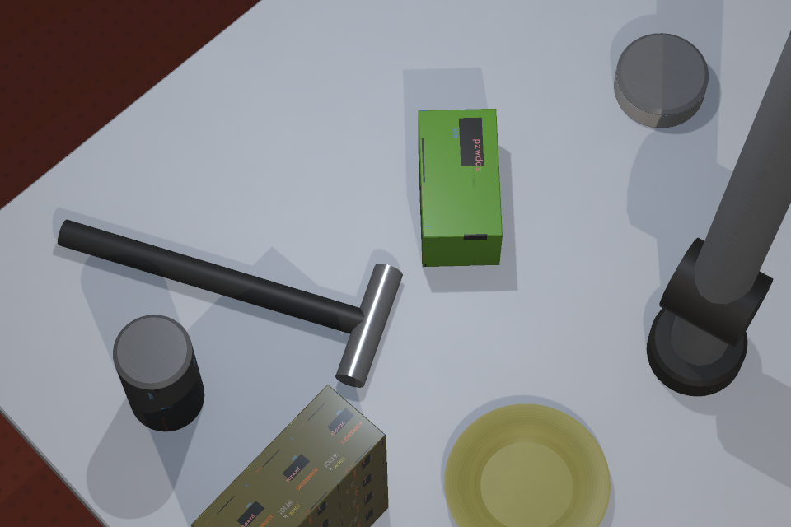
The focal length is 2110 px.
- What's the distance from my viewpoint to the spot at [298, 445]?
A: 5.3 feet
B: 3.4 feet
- A
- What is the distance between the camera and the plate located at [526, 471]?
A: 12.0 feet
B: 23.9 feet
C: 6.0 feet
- C
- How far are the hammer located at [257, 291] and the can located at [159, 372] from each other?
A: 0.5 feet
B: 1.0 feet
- A
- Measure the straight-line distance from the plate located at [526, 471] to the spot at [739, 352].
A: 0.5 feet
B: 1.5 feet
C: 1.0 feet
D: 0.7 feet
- D
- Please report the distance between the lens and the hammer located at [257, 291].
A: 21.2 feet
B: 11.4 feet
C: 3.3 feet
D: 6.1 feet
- D
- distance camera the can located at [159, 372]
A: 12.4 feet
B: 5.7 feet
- B
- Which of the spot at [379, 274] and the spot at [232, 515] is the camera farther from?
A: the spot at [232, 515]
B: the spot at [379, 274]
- B
